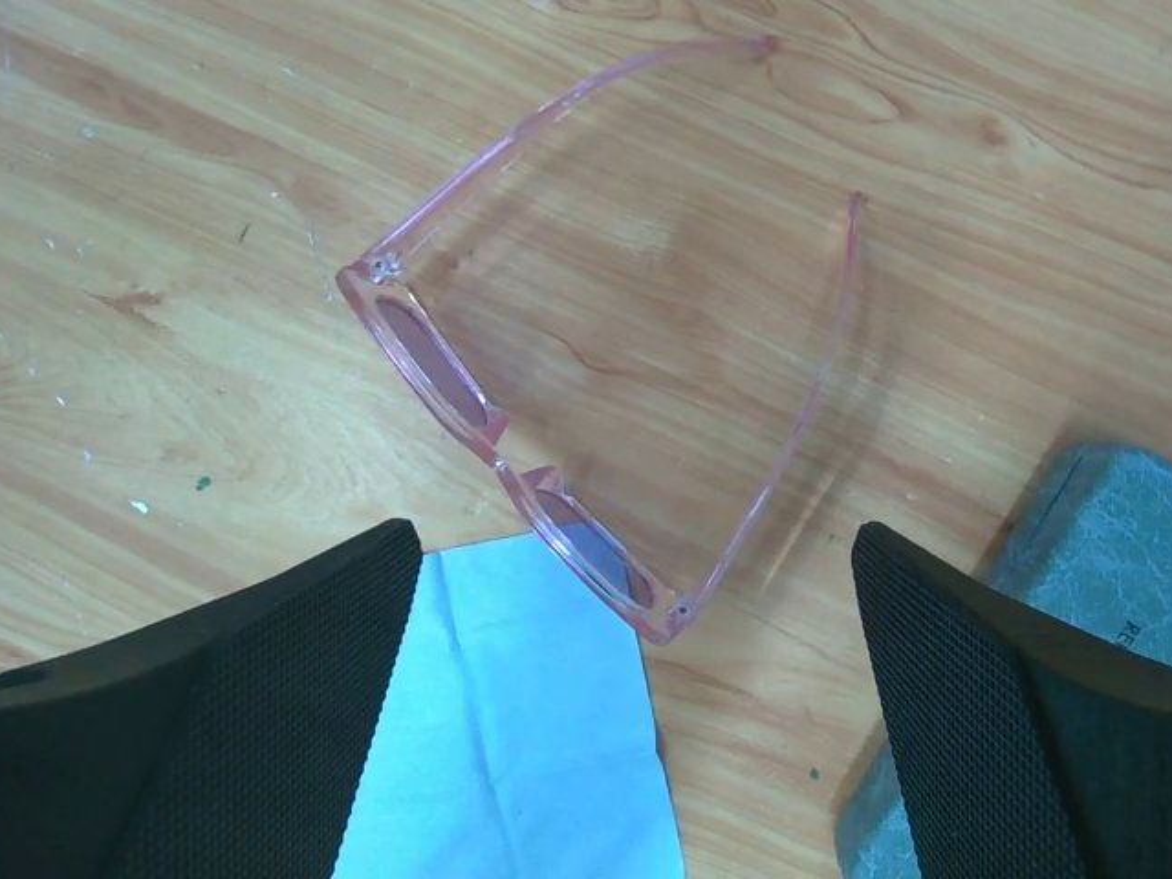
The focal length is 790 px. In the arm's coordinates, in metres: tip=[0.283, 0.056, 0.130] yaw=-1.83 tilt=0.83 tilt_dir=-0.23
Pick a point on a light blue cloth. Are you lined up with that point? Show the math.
Light blue cloth: pixel (511, 788)
Spot straight below the gripper: (658, 481)
Offset right in the image ≈ -0.052 m
Offset up in the image ≈ -0.108 m
Image right, in the arm's axes = (cos(yaw), sin(yaw)) = (cos(-1.83), sin(-1.83)) = (-0.256, -0.967)
Image up, in the arm's axes = (-sin(yaw), cos(yaw)) = (0.967, -0.256)
Move = offset right · image right + offset up · image up = -0.052 · (-0.256, -0.967) + (-0.108) · (0.967, -0.256) = (-0.091, 0.078) m
New position = tip + move = (0.283, 0.056) + (-0.091, 0.078) = (0.192, 0.134) m
Distance to move = √((-0.091)² + 0.078²) = 0.120 m
Lined up (within 0.02 m)? 0.120 ≥ 0.02, so no
